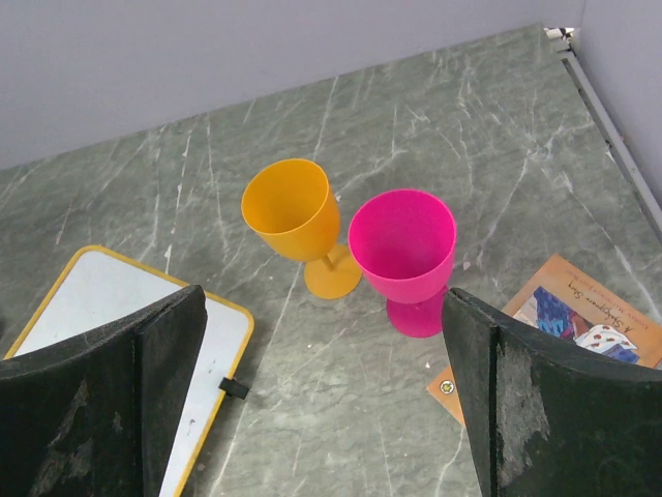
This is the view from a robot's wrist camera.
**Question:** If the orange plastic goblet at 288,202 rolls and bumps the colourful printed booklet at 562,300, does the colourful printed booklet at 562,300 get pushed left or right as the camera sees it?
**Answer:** Right.

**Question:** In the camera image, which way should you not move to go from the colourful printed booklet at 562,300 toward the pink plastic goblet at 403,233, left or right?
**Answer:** Right.

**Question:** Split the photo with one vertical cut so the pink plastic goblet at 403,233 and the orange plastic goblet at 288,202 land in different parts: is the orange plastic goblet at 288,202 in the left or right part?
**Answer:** Left.

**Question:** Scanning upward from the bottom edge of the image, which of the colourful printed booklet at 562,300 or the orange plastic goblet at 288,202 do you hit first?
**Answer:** The colourful printed booklet.

